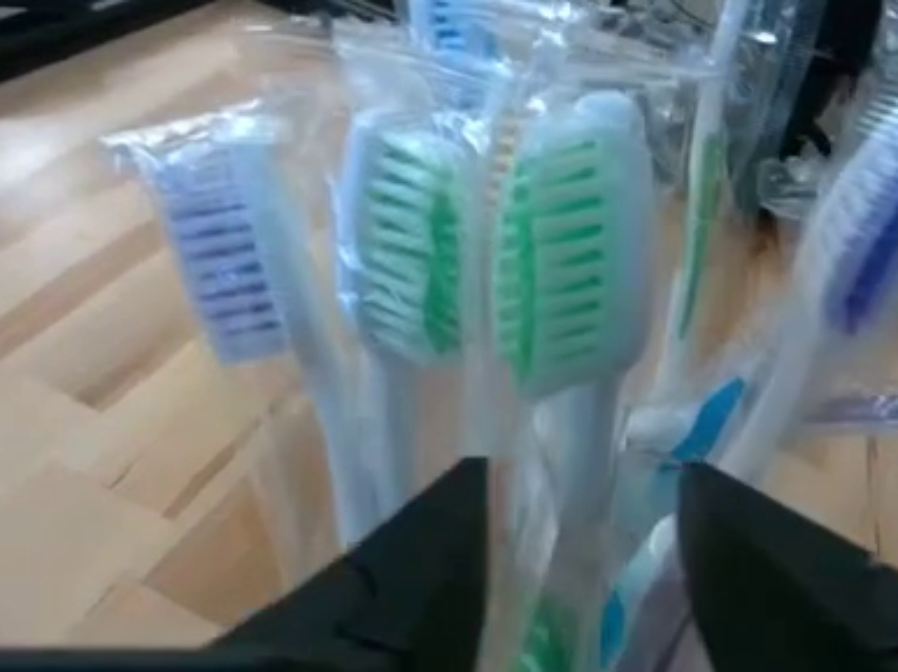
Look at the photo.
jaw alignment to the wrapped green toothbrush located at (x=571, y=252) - 0.004 m to the left, 0.038 m up
